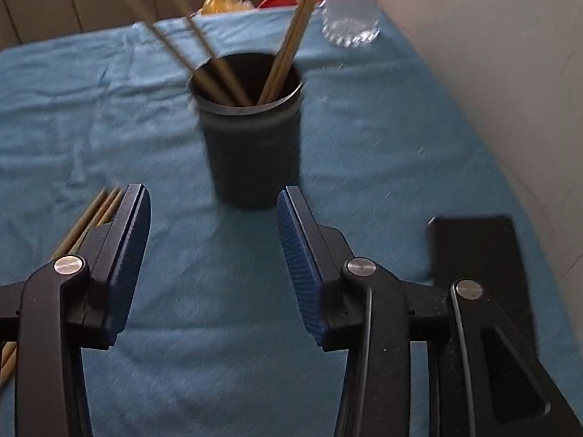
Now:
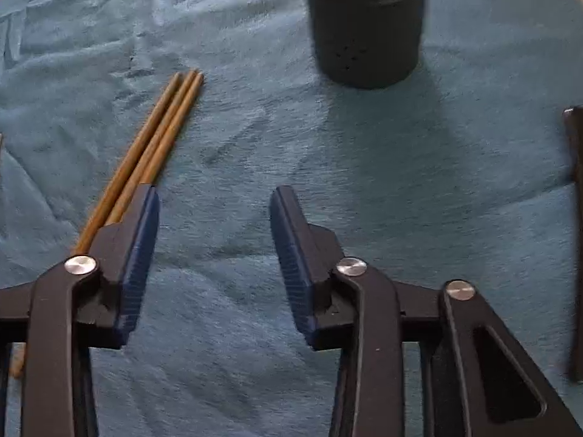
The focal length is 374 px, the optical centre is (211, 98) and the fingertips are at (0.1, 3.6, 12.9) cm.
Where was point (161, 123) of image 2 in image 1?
[87, 226]
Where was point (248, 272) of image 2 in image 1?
[145, 340]
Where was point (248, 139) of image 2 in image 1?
[153, 244]
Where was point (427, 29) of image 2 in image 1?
[304, 162]
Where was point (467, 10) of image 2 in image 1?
[355, 142]
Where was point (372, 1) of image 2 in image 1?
[253, 144]
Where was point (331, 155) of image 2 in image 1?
[215, 261]
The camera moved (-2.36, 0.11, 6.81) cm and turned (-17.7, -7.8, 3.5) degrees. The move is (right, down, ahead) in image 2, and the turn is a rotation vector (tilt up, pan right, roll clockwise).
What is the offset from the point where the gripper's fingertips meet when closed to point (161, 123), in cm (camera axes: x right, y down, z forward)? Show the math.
In image 1: (87, 226)
Lens distortion: too large to triangulate
Estimated depth ≈ 24.5 cm
Right of the camera = (x - centre x) × depth / focal length = (161 - 211) × 24.5 / 374 = -3.3 cm
Down from the camera = (y - centre y) × depth / focal length = (123 - 98) × 24.5 / 374 = 1.6 cm
From the fingertips = (right, down, depth) - fingertips = (-3.3, 1.6, 24.5) - (0.1, 3.6, 12.9) = (-3.4, -2.0, 11.6) cm
Between the fingers? no
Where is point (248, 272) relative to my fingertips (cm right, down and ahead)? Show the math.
In image 1: (145, 340)
Lens distortion: too large to triangulate
Estimated depth ≈ 17.3 cm
Right of the camera ≈ 1.9 cm
Down from the camera ≈ 8.8 cm
From the fingertips = (right, down, depth) - fingertips = (1.9, 8.8, 17.3) - (0.1, 3.6, 12.9) = (1.8, 5.2, 4.4) cm
Between the fingers? no
